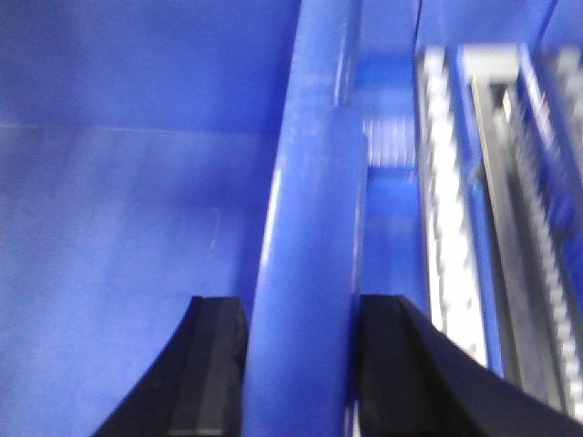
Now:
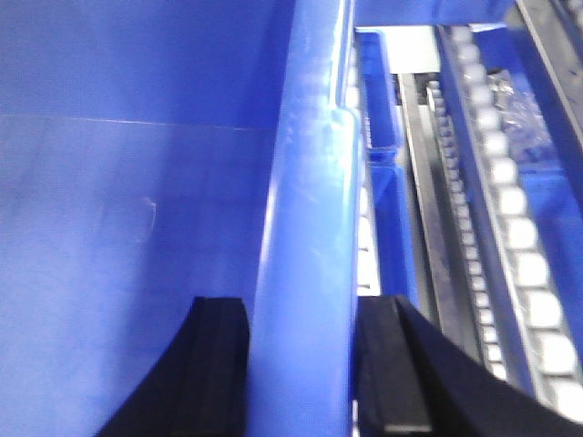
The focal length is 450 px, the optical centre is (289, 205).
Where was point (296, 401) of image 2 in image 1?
moved
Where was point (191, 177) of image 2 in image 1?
hidden
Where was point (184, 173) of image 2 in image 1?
[258, 249]
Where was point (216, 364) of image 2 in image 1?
on the gripper
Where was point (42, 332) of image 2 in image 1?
hidden
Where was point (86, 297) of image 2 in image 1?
hidden
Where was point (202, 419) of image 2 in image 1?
on the gripper
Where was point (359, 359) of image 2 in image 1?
on the gripper
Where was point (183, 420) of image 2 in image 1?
on the gripper
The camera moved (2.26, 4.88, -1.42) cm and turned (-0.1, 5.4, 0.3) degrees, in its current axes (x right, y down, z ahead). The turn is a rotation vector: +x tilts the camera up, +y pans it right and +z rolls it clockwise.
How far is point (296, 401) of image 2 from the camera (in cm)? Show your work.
In image 1: it moved, so can't triangulate
Depth ≈ 9.1 cm
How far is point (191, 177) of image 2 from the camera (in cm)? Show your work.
In image 1: hidden, so can't triangulate
Depth ≈ 29.5 cm
